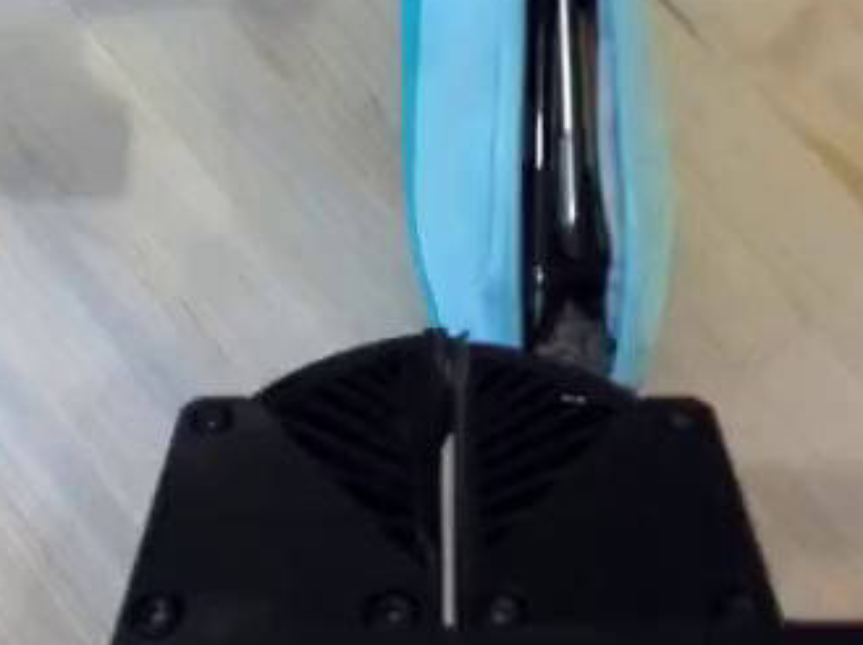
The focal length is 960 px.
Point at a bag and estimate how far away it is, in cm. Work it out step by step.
Location: (455, 51)
Endpoints: (403, 109), (651, 93)
Size in pixels = sqrt((651 - 403)^2 + (109 - 93)^2) = 249 px
Actual size: about 8.9 cm
Depth = focal length * actual size / size in pixels = 960 * 8.9 / 249 = 34.3 cm
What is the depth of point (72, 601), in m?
0.34
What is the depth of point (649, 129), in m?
0.31
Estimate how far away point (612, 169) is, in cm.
29.2
